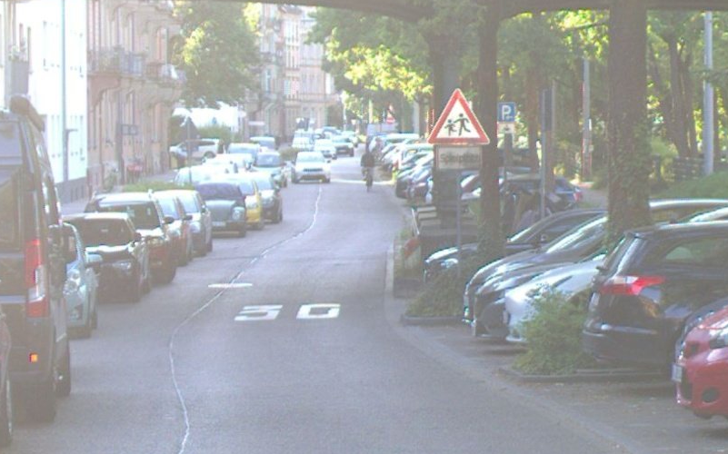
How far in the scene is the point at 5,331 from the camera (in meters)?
20.0

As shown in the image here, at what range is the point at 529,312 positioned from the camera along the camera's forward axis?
31.9 metres

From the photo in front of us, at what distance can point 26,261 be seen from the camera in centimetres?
2385

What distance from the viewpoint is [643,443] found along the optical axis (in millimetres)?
21461

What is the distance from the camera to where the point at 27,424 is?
21661 mm

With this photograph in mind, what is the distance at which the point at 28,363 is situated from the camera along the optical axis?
21.2 metres

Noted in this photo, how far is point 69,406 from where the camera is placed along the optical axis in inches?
963

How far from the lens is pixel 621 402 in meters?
26.0

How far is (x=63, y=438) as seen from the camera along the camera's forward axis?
23.2m
